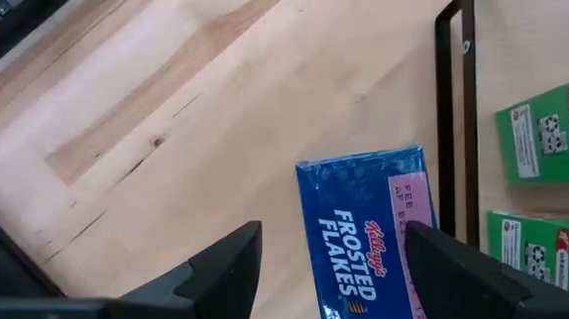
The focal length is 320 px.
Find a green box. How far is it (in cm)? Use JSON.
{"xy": [560, 129], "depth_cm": 14.2}
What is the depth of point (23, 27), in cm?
21.0
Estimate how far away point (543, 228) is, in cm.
14.2
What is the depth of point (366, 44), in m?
0.225
